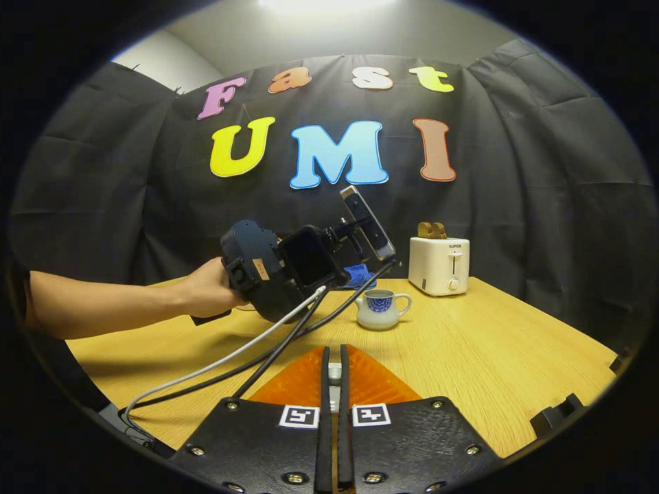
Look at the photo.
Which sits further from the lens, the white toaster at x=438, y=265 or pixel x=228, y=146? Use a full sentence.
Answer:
In this photo, of pixel x=228, y=146 and the white toaster at x=438, y=265, the more distant one is pixel x=228, y=146.
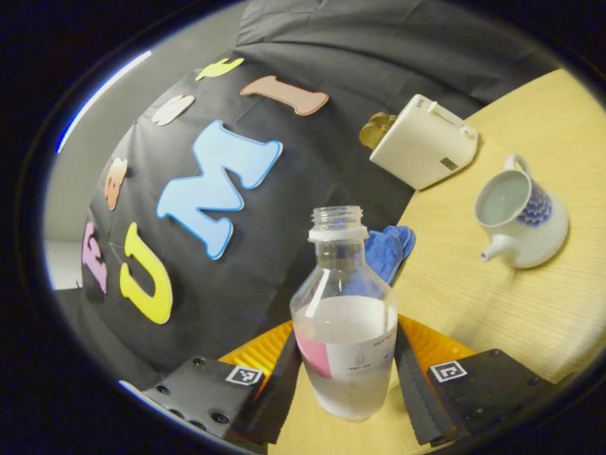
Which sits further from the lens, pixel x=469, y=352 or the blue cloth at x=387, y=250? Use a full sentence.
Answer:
In this photo, of the blue cloth at x=387, y=250 and pixel x=469, y=352, the more distant one is the blue cloth at x=387, y=250.
